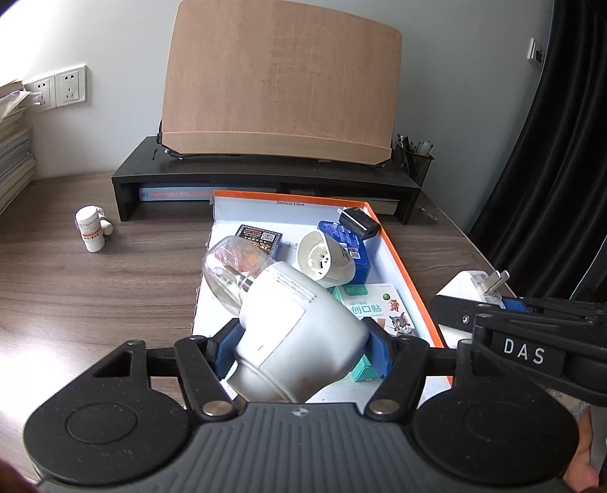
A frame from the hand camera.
Q1. How far is the spot at (224,55) from me, looking through this camera? A rough figure will do.
A1. Estimated at 34 centimeters.

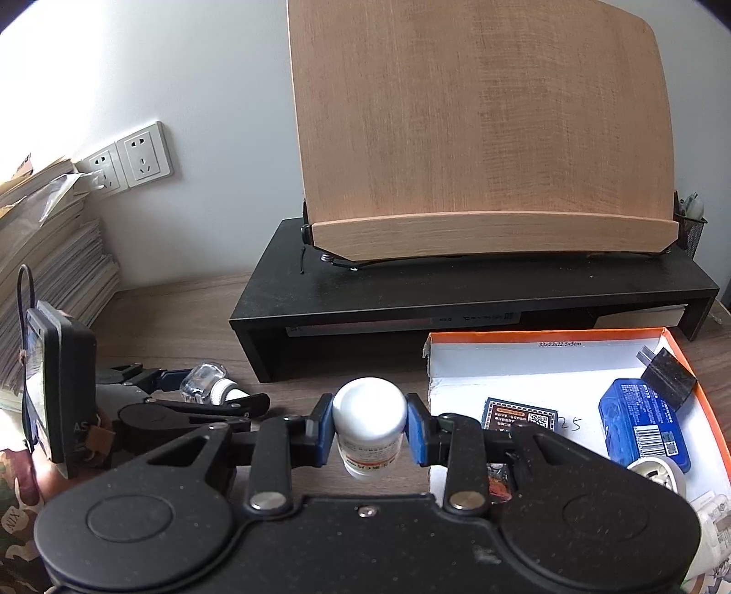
Q2. How far is the spot at (567,171) from me, looking through this camera? A rough figure will do.
A2. Estimated at 25 centimeters.

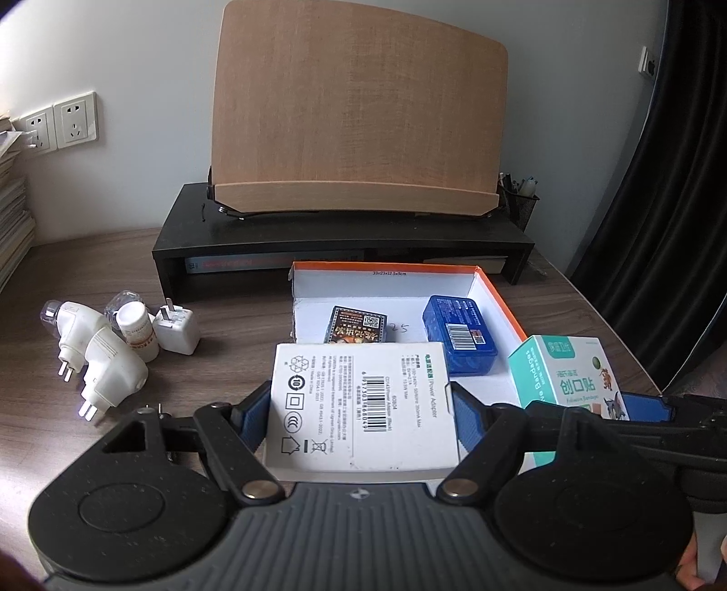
Q3. How far is the spot at (331,183) from me, looking through this camera? A rough figure will do.
A3. Estimated at 37 centimeters.

